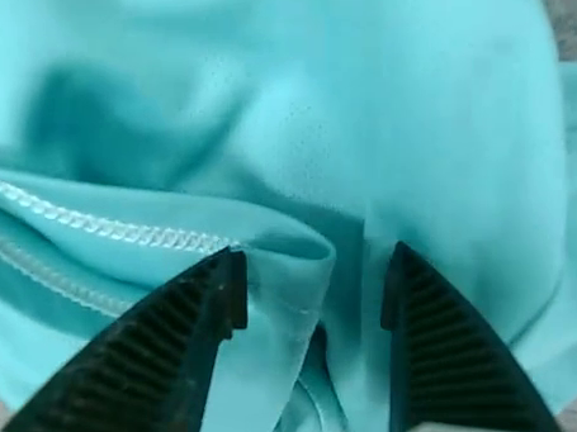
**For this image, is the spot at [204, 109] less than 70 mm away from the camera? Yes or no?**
no

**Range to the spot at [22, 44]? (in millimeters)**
around 111 mm

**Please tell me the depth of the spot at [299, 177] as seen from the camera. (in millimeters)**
around 127 mm

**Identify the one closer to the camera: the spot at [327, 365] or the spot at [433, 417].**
the spot at [433, 417]

